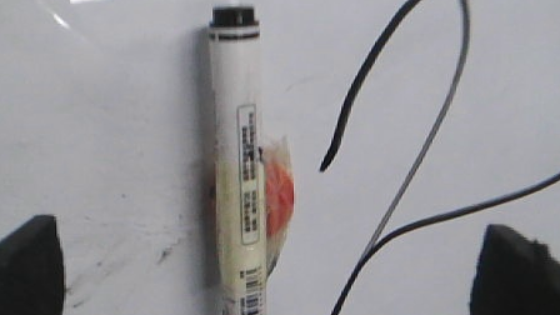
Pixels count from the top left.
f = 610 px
Check the distance from my fingertips to the marker at (239, 203). No need to be exact. Answer in a sentence.
The gap between the jaw tips and the marker at (239, 203) is about 7 centimetres.

